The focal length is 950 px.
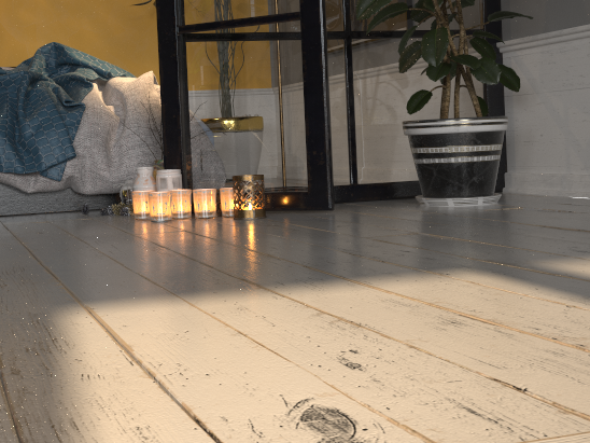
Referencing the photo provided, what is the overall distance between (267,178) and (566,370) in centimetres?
228

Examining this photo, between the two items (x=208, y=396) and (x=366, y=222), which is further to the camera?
(x=366, y=222)

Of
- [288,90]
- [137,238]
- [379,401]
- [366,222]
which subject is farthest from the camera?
[288,90]

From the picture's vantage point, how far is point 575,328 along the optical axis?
1232 mm

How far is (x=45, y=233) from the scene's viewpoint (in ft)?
9.37

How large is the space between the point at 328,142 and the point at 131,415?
7.53ft

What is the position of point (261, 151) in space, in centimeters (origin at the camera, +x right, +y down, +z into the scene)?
(-12, -24, 325)

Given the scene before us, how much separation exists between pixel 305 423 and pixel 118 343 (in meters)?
0.45

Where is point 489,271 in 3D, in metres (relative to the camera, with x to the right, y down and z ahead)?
(0.35, 0.09, 1.75)

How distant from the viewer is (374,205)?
348 centimetres

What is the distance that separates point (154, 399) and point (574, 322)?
59cm

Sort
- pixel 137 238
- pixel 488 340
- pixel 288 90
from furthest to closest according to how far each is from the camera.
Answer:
1. pixel 288 90
2. pixel 137 238
3. pixel 488 340

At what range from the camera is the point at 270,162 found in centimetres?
324

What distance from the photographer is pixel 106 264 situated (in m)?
2.05

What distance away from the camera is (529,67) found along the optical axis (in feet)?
12.1

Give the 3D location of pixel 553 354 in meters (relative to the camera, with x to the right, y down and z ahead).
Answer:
(0.29, 0.15, 1.10)

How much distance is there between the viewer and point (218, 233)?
8.70 ft

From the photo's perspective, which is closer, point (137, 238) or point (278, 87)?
point (137, 238)

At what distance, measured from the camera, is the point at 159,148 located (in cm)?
362

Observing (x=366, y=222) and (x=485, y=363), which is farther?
(x=366, y=222)

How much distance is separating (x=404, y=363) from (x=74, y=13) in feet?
17.0

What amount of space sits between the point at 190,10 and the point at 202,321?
7.12ft

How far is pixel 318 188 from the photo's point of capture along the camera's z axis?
10.4ft
